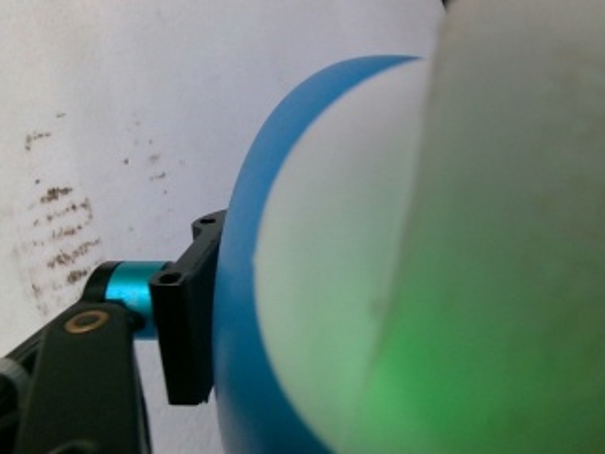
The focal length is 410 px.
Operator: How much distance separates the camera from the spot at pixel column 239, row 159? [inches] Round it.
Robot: Approx. 9 in.
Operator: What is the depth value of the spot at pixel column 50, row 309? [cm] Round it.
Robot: Approx. 22 cm.
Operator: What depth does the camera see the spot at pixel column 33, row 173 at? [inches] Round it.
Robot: Approx. 9 in.
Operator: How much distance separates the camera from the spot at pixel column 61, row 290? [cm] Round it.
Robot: Approx. 22 cm.
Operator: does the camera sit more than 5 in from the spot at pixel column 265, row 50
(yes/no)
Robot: Yes.
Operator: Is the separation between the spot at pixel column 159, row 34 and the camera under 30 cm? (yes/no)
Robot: Yes.
